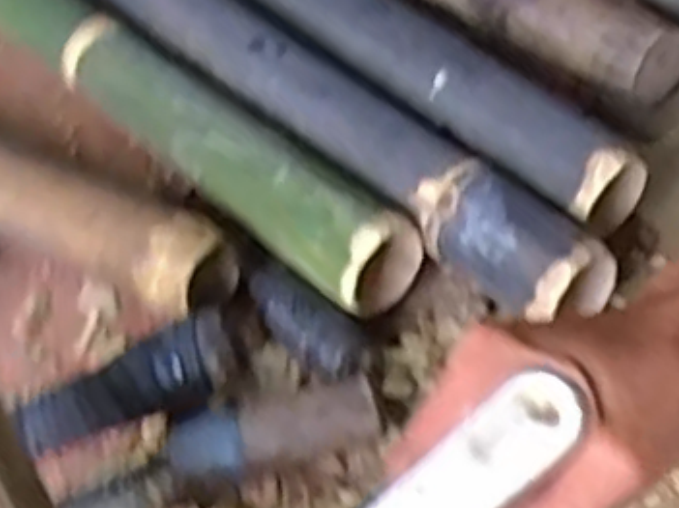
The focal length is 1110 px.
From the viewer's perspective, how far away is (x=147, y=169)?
701 mm

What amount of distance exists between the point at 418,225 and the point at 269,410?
127 millimetres

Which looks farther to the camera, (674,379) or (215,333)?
(215,333)

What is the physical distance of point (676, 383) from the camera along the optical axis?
331 mm

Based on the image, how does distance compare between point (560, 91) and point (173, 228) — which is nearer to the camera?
point (173, 228)

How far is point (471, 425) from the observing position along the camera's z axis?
0.33m

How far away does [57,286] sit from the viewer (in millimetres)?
654

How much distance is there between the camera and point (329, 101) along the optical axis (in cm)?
62.7

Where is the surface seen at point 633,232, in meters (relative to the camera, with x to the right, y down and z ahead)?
(0.168, -0.012, 0.625)

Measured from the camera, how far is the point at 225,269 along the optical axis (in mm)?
612

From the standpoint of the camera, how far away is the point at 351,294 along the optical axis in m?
0.58

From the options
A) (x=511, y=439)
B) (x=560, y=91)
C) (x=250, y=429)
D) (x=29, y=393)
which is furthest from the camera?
(x=560, y=91)

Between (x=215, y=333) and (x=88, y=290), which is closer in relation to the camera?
(x=215, y=333)

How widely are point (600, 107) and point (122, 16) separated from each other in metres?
0.31

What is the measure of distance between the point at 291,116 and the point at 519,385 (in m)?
0.35

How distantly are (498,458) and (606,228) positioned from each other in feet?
1.02

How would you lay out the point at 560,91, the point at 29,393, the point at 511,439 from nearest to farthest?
1. the point at 511,439
2. the point at 29,393
3. the point at 560,91

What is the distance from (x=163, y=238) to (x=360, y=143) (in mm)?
126

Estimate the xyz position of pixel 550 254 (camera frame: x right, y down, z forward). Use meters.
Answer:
(0.106, 0.000, 0.551)

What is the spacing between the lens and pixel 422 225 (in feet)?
1.96

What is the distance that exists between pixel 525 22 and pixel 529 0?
0.01 metres

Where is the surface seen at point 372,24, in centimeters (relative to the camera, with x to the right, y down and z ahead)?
(2.0, -14.3, 68.0)

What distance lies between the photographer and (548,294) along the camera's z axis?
0.55 meters
